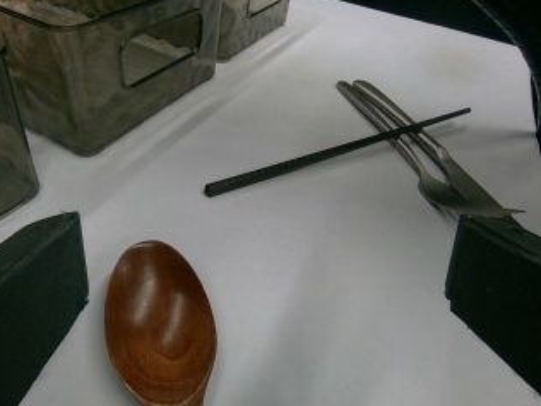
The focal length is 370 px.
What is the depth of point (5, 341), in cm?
6.0
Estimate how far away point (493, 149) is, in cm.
29.0
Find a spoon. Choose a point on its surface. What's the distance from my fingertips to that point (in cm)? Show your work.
Where the fingertips would meet: pixel (264, 225), depth ≈ 11.4 cm
Spoon: pixel (158, 312), depth ≈ 14.9 cm
Forward = object depth − fingertip depth = 14.9 − 11.4 = 3.5 cm
Right of the fingertips ≈ -3.9 cm
Down from the fingertips ≈ 3.7 cm
Distance = √(forward² + right² + down²) = √(3.5² + (-3.9)² + 3.7²) = 6.4 cm
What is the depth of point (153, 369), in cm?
13.4
